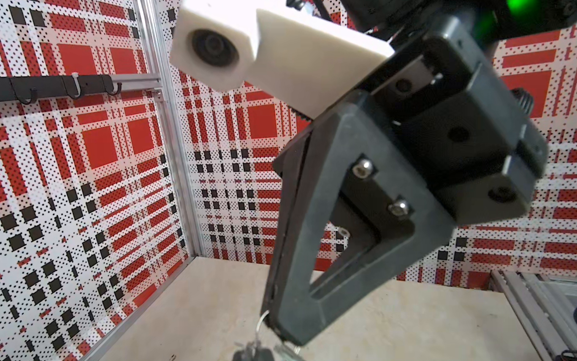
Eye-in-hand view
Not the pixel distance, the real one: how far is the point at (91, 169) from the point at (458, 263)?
About 799 millimeters
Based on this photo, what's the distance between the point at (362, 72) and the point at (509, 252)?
About 677 millimeters
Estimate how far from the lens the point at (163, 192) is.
About 729 millimeters
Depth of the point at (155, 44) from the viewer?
About 669 millimeters
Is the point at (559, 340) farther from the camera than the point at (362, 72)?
Yes
